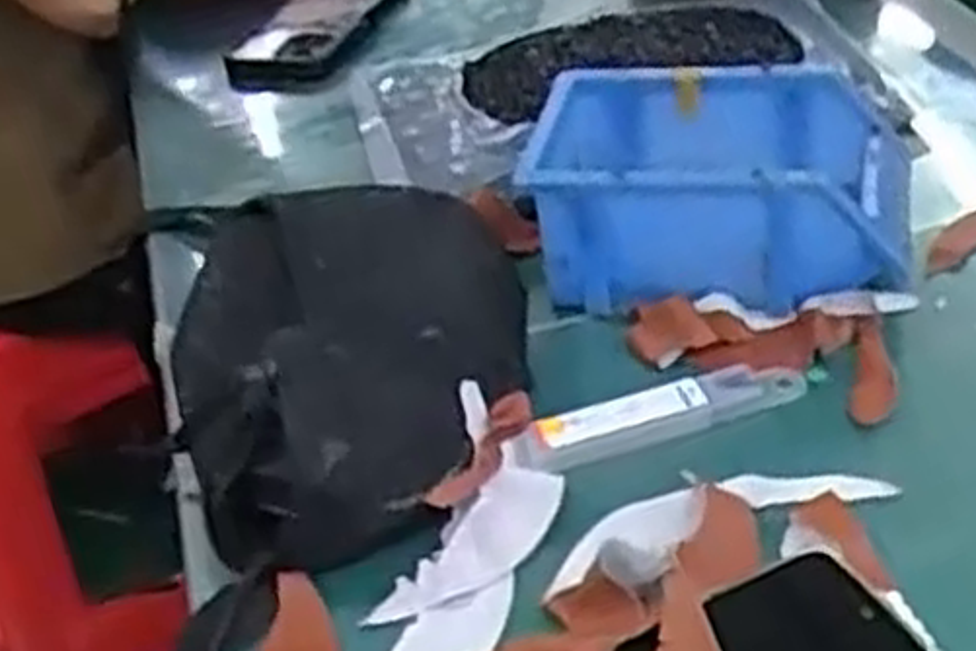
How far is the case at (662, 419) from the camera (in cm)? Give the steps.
Edges: (521, 453), (799, 373)
Real span: about 12.2 cm
Span in the image = sqrt((799 - 521)^2 + (453 - 373)^2) = 289 px
Focal length: about 1420 px
Distance = focal length * real span / span in the image = 1420 * 12.2 / 289 = 59.9 cm
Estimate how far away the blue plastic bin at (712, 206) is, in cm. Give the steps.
Edges: (512, 184), (910, 175)
Real span: about 19.3 cm
Span in the image = sqrt((910 - 512)^2 + (184 - 175)^2) = 398 px
Distance = focal length * real span / span in the image = 1420 * 19.3 / 398 = 68.9 cm
